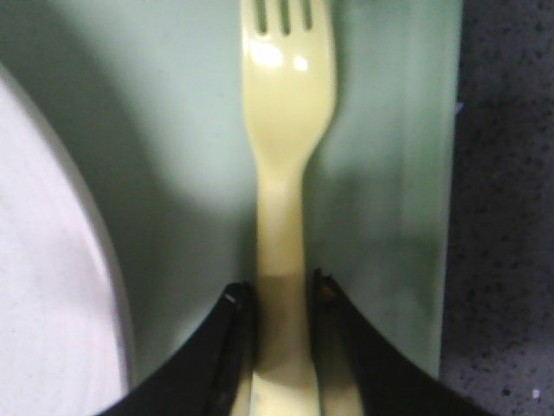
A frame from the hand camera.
Is my end effector aligned on the pale yellow plastic fork @ <286, 113> inside 31 mm?
(a) Yes
(b) No
Answer: (b)
Estimate the distance from the camera to the pale yellow plastic fork @ <286, 113>.
(a) 105 mm
(b) 222 mm
Answer: (a)
